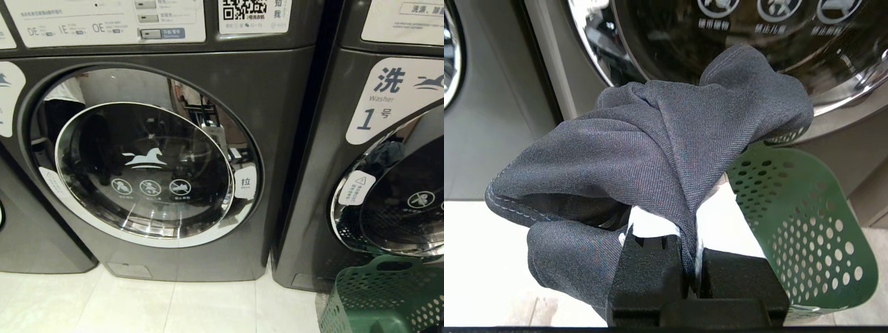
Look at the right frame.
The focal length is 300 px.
How far does the camera sit from point 570,19?
a. 0.83 metres b. 0.40 metres c. 3.62 metres d. 1.74 metres
b
Give me the depth of the green laundry basket at pixel 800,222.
a. 1.07 metres b. 0.20 metres c. 0.62 metres d. 0.35 metres
c
Nearer to camera: point 480,234, or point 840,83?
a. point 480,234 b. point 840,83
b
From the camera, how far is point 494,304?
a. 0.46 metres b. 0.32 metres c. 0.93 metres d. 0.65 metres
d
